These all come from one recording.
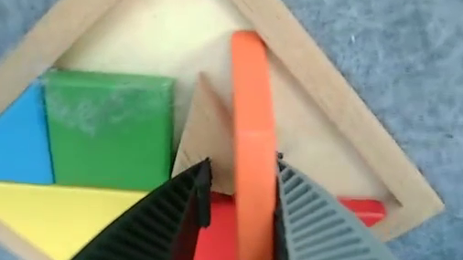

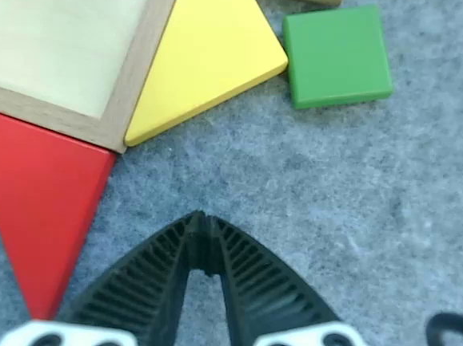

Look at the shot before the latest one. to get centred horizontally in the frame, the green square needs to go right.
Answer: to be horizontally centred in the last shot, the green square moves left.
